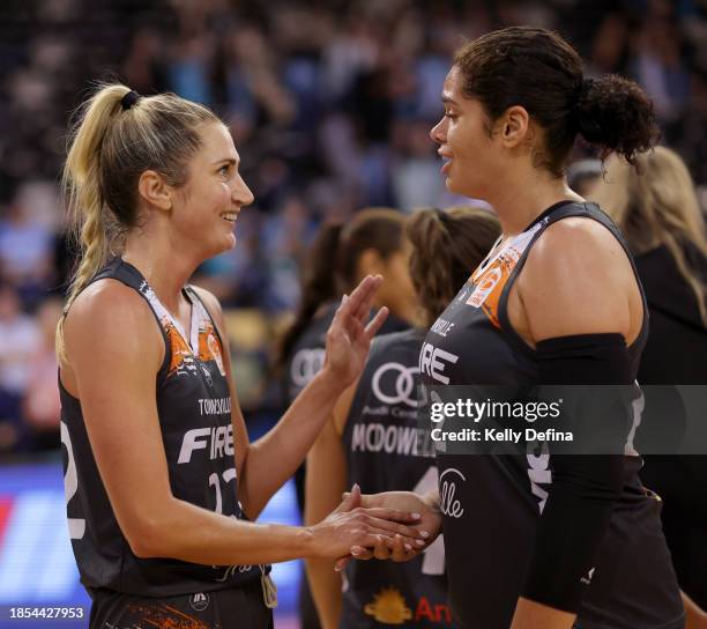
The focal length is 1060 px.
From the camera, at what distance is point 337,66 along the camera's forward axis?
1144 cm

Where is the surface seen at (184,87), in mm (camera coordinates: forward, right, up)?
(10828, -1733, 2325)

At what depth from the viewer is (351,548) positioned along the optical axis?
2.34m

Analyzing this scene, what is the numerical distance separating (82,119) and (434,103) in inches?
357

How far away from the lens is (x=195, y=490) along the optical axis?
2324mm

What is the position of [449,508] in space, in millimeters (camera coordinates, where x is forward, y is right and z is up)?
(2350, 214, -430)

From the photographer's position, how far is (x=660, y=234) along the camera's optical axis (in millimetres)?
3287

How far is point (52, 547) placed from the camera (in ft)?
17.0

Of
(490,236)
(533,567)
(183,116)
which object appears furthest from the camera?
(490,236)

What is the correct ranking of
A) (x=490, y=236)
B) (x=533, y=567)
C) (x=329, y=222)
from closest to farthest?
(x=533, y=567), (x=490, y=236), (x=329, y=222)

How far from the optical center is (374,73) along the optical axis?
11273 millimetres

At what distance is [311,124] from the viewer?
1121 cm

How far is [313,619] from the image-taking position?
415cm

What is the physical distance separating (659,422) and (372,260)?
53.6 inches

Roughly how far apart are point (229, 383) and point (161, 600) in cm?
55

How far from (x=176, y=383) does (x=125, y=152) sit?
22.2 inches

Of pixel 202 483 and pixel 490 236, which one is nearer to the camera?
pixel 202 483

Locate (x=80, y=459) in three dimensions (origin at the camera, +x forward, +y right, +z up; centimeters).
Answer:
(234, -61, -32)

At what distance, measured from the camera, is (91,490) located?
2.32m

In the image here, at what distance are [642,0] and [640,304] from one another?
36.2ft

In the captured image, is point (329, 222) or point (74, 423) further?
point (329, 222)

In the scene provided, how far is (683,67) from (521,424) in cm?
1057
